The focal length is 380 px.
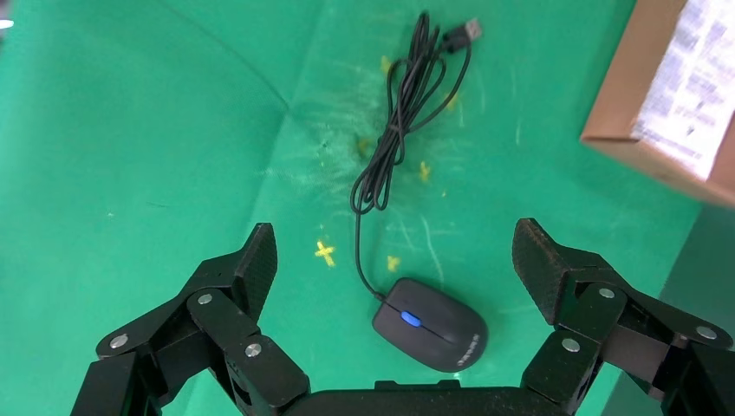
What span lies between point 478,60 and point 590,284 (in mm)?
224

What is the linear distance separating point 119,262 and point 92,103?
0.096 metres

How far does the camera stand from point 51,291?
226 mm

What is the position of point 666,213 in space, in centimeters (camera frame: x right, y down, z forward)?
(30.8, 0.1, 38.9)

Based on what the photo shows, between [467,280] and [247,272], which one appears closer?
[247,272]

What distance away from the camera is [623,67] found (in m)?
0.316

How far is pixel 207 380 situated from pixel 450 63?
28.9cm

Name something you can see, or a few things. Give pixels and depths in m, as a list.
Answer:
- black mouse (430, 323): 0.289 m

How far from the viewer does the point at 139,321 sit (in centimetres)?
9.4

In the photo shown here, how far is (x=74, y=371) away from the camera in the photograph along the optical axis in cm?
23.9

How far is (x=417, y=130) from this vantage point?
0.280 meters

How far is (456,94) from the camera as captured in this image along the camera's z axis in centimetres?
28.4

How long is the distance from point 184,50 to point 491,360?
1.138ft

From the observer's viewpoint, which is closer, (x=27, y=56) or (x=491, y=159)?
(x=27, y=56)

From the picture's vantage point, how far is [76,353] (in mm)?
238

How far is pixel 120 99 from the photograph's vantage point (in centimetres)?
21.7

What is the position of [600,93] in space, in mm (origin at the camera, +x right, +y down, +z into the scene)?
(201, -104, 327)

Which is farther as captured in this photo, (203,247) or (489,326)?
(489,326)
